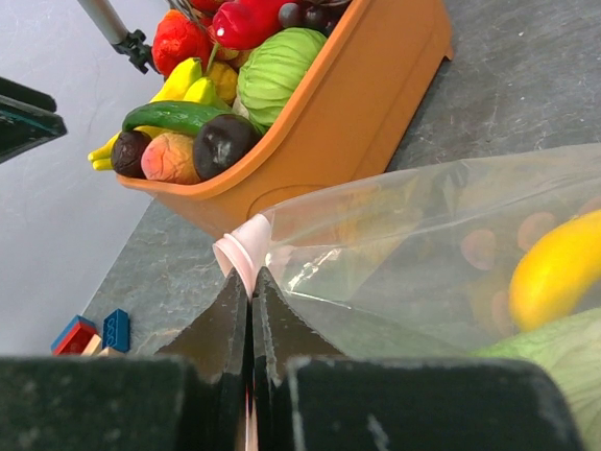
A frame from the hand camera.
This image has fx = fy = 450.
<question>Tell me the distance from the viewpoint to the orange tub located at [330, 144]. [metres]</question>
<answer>It's roughly 0.384 metres from the lens.</answer>
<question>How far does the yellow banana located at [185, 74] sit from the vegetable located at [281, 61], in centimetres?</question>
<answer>11.7 centimetres</answer>
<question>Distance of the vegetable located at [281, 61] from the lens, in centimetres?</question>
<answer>Its depth is about 36.1 centimetres.</answer>
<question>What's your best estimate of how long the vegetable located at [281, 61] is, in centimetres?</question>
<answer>8.0 centimetres, roughly.</answer>
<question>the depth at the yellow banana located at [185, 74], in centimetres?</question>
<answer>The depth is 43.6 centimetres.</answer>
